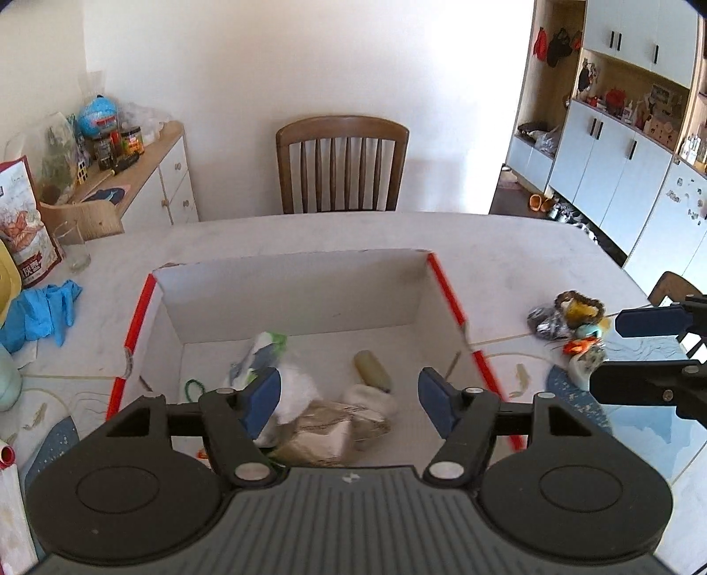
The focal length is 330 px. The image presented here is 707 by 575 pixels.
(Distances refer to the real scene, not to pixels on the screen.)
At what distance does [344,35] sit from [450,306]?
1.020 m

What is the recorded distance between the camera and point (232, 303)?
32.2 cm

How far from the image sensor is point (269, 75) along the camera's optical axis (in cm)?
88.4

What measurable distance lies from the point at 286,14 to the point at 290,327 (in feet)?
3.276

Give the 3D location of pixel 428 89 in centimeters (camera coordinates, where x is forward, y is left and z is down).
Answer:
(101.2, -28.4, -74.2)

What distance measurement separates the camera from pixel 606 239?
187.6cm

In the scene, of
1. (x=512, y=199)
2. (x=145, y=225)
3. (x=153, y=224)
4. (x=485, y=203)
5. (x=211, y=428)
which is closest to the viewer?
(x=211, y=428)

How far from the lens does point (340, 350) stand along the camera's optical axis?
356 mm

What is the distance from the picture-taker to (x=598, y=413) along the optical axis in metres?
0.298

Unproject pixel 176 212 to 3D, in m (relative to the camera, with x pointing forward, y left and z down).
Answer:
(0.884, 0.526, -0.248)

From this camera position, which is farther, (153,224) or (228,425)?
(153,224)

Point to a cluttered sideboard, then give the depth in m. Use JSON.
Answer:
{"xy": [146, 176], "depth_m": 0.647}

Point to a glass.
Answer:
[73,246]

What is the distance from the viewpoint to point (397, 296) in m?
0.350

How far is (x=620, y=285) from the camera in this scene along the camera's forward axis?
482mm

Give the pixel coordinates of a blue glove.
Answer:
(42, 312)

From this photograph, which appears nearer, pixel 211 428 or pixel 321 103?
pixel 211 428

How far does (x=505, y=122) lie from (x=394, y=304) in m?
1.230

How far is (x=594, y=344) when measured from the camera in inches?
13.77

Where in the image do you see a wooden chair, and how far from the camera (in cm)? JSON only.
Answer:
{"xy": [342, 163], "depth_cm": 111.1}

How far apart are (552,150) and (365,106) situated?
2.071 m

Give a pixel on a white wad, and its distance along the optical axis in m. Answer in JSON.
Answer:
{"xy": [293, 387], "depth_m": 0.272}

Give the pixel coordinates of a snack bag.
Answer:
(22, 220)
